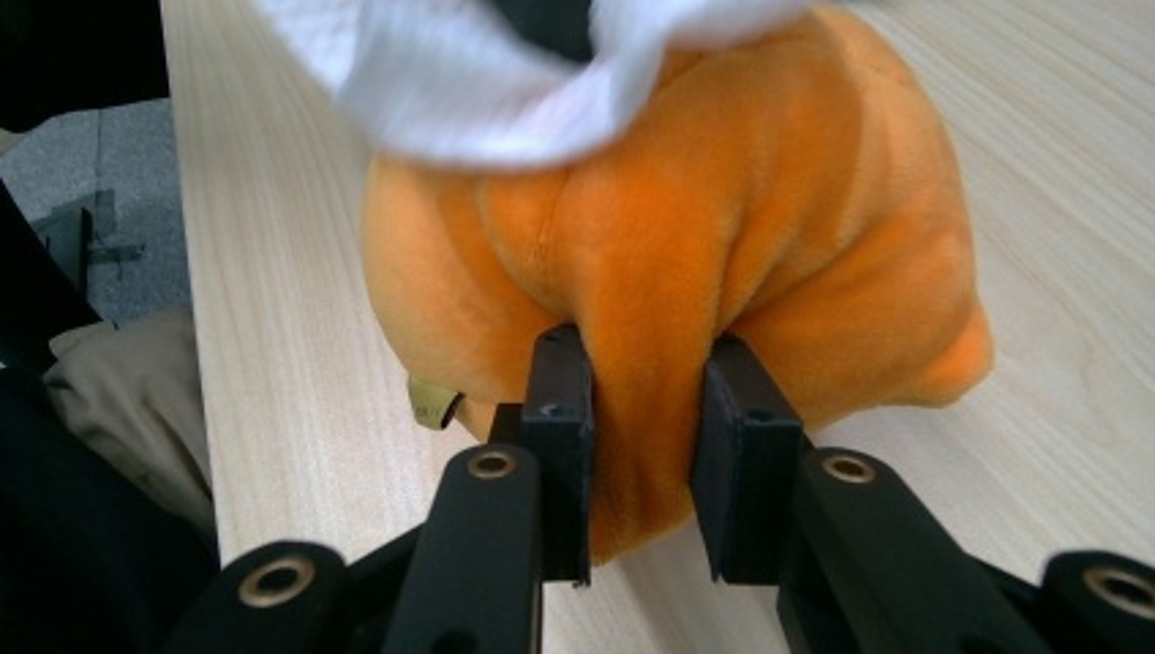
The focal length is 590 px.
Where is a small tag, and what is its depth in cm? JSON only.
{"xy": [434, 401], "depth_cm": 12.2}
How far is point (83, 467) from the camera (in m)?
0.245
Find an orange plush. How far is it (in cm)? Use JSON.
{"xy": [758, 222], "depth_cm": 8.3}
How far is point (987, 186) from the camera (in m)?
0.212
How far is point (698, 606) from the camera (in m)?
0.146
